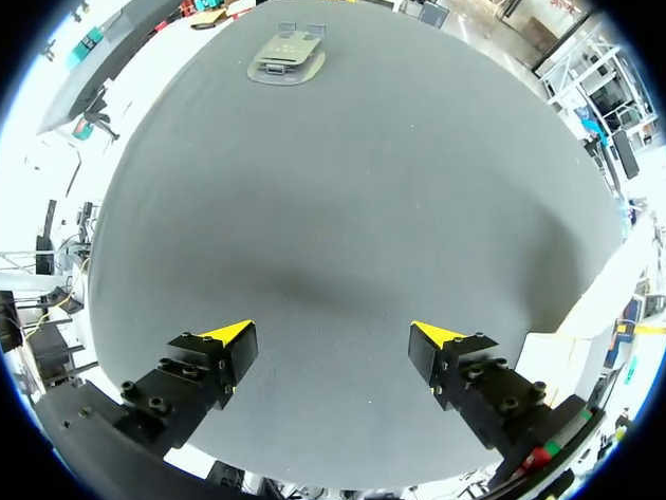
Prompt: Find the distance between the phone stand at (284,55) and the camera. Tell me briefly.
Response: The distance between the lens and the phone stand at (284,55) is 16.2 cm.

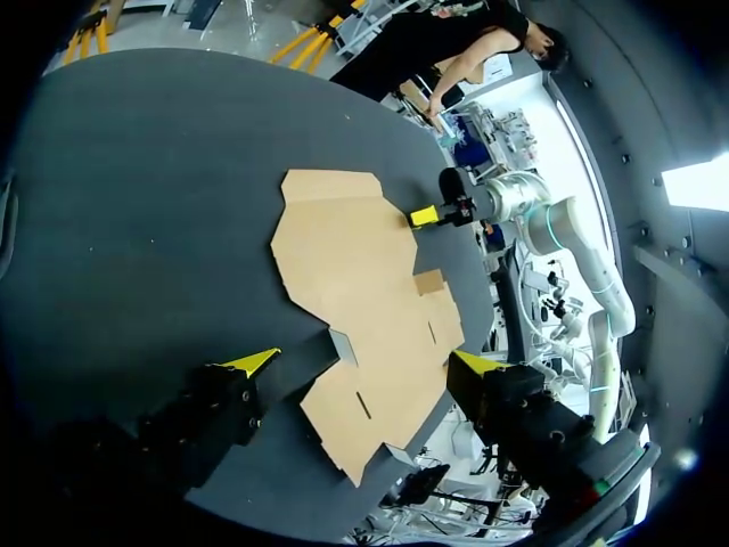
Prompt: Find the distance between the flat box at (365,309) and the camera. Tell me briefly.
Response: The distance between the lens and the flat box at (365,309) is 29.0 cm.

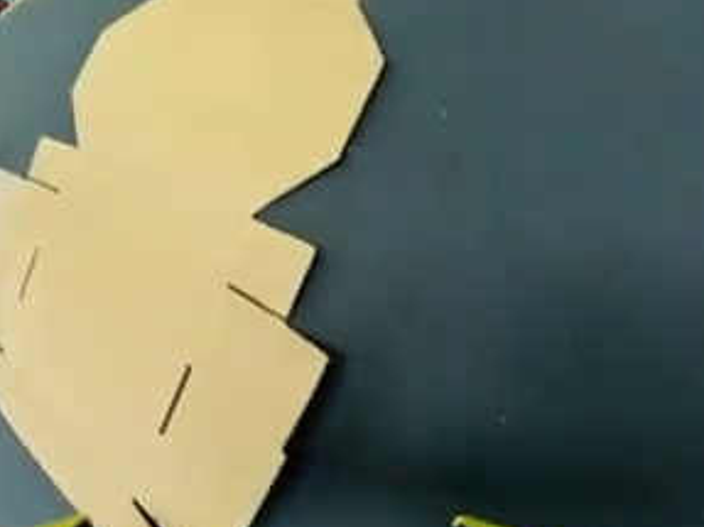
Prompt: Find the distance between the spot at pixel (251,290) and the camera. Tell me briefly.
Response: The distance between the lens and the spot at pixel (251,290) is 25.7 cm.

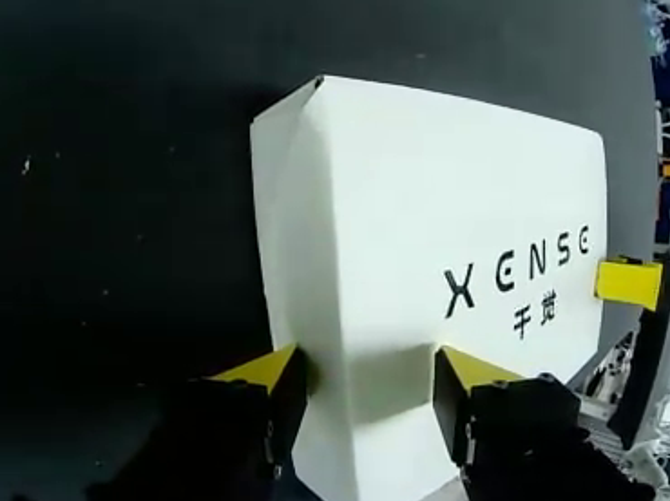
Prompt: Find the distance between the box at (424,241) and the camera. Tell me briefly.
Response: The distance between the lens and the box at (424,241) is 10.7 cm.

